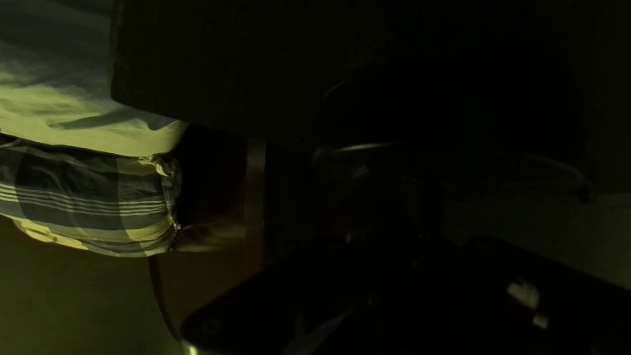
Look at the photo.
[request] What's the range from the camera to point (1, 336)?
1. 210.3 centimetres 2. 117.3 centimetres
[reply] 1
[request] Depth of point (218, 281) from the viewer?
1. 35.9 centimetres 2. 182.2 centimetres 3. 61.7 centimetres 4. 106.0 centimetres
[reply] 4
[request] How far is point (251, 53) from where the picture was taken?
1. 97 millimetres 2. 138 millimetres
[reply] 2
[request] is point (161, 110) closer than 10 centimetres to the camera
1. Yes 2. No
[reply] 2
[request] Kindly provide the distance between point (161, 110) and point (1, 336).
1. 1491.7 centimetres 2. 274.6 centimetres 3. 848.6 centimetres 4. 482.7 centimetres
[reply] 2
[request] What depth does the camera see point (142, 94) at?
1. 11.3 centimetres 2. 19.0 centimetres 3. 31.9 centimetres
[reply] 2
